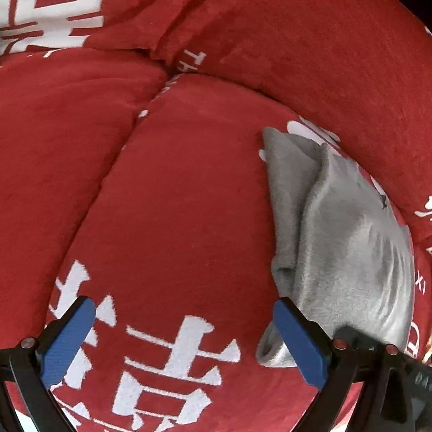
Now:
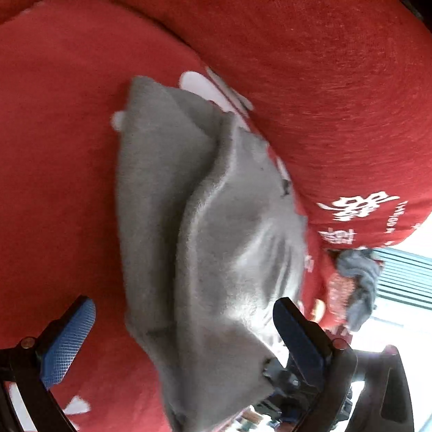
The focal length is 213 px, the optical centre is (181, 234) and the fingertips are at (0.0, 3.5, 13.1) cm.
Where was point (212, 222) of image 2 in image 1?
[323, 211]
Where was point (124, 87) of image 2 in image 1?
[259, 134]
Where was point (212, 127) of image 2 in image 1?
[315, 155]
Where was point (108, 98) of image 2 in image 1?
[252, 141]
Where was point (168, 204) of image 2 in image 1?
[301, 201]
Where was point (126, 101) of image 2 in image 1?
[263, 142]
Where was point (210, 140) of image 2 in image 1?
[316, 162]
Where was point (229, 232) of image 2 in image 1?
[337, 220]
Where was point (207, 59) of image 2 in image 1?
[297, 110]
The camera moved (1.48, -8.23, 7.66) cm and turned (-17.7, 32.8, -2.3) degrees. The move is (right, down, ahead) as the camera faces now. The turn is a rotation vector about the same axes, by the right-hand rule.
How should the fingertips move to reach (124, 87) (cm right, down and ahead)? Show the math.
Match in image 1: (259, 134)
Lens distortion: too large to triangulate
Estimated depth: about 12.5 cm
Right of the camera: about -4.2 cm
Down from the camera: about -10.9 cm
Offset = (right, down, depth) - fingertips = (-4.2, -10.9, 12.5) - (0.0, 3.5, 13.1) = (-4.2, -14.4, -0.6) cm
Between the fingers? no
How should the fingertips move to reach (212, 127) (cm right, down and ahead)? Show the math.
Match in image 1: (315, 155)
Lens distortion: too large to triangulate
Estimated depth: about 17.3 cm
Right of the camera: about 2.8 cm
Down from the camera: about -9.7 cm
Offset = (right, down, depth) - fingertips = (2.8, -9.7, 17.3) - (0.0, 3.5, 13.1) = (2.8, -13.2, 4.2) cm
Between the fingers? no
